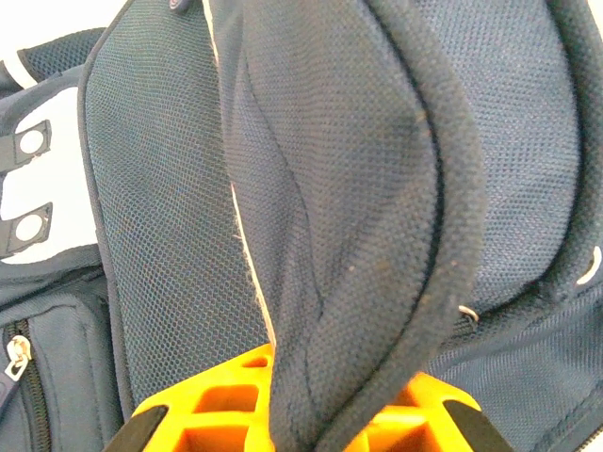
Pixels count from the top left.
Is the zipper located at (17,339) to the gripper's left or to its right? Use a full sentence. -> For alignment with the zipper located at (17,339), the direction of travel is left.
How far does the hand need to go straight ahead to be even with the zipper located at (17,339)? Roughly is fine. Use a full sentence. -> Measured along the approach axis, the fingertips are short of the zipper located at (17,339) by 0.06 m.
